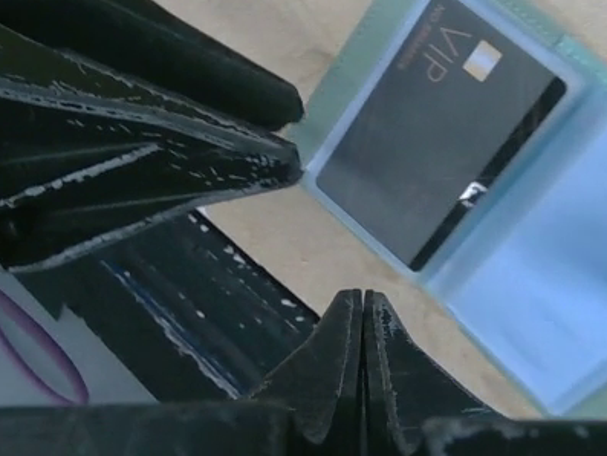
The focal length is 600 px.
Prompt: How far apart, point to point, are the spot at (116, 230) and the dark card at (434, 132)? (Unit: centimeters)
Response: The distance is about 11 cm.

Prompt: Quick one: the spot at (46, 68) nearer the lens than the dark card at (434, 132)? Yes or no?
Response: yes

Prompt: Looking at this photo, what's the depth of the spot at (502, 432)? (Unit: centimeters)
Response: Somewhere near 3 cm.

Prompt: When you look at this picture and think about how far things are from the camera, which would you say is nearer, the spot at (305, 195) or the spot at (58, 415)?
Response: The spot at (58, 415) is the nearer one.

